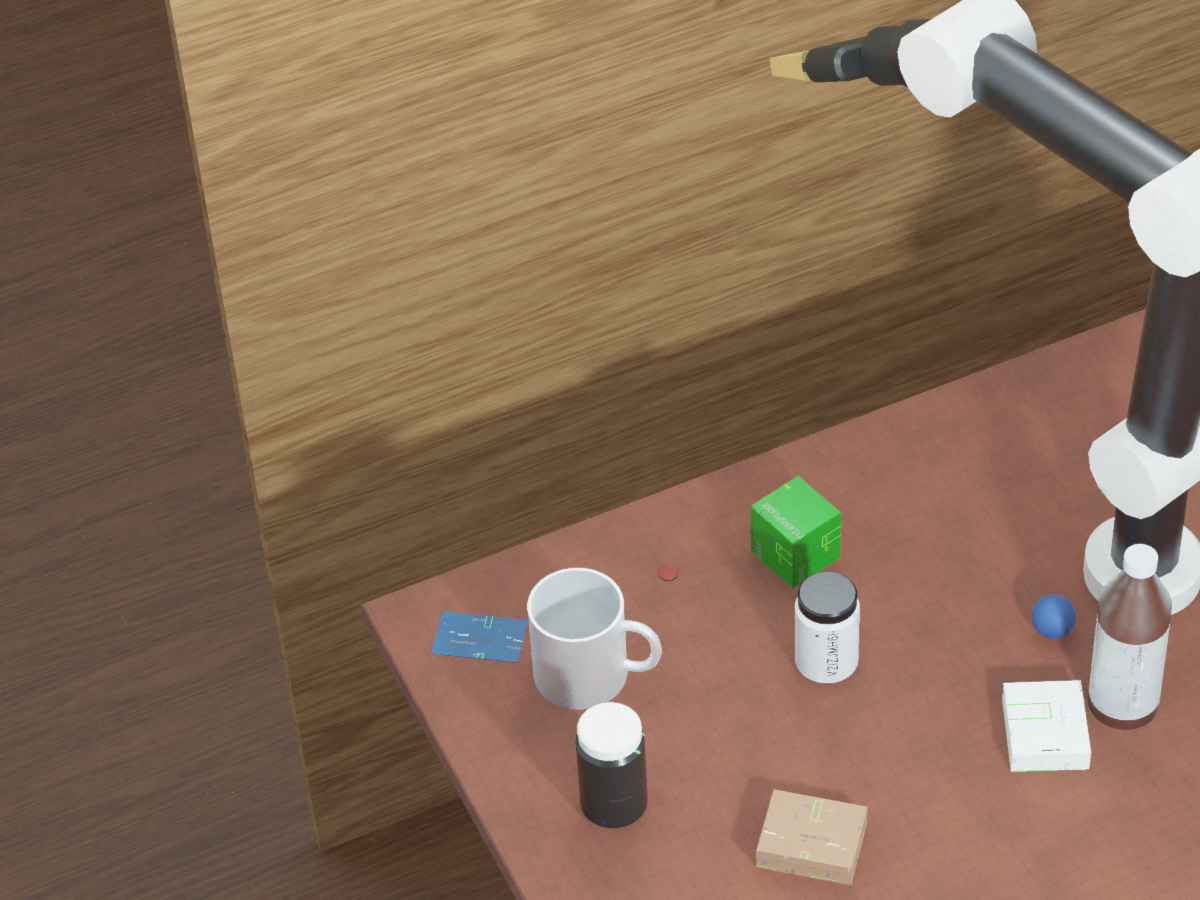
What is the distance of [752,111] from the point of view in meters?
3.458

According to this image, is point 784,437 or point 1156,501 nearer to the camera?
point 1156,501

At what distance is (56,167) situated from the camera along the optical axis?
15.995 ft

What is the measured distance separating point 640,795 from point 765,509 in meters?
0.345

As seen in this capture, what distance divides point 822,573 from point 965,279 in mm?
800

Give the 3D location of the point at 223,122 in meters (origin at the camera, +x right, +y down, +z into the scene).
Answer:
(-0.363, -0.315, 3.150)

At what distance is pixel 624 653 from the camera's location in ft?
10.245

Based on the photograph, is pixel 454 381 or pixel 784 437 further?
pixel 784 437

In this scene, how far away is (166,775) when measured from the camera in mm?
4095

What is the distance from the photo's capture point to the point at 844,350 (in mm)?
3793

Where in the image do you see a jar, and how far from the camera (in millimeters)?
(827, 627), 3076 millimeters

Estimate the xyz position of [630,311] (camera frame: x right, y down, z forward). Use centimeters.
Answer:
(3.3, -15.2, 358.6)

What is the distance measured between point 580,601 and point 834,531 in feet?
0.867

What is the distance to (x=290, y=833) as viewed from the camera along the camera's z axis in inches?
158.50

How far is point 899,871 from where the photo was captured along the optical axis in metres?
2.988

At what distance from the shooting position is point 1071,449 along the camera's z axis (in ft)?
10.934

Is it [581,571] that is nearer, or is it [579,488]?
[581,571]

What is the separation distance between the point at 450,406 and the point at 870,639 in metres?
0.621
